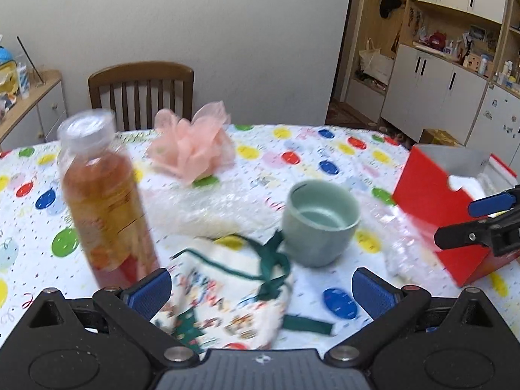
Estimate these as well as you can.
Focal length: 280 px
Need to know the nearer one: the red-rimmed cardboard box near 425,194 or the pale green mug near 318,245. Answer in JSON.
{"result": "pale green mug"}

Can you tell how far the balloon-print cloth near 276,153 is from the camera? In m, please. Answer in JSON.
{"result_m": 0.522}

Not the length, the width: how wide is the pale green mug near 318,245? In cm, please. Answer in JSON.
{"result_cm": 7.8}

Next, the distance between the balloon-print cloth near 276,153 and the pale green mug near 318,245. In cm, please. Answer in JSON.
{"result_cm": 27.3}

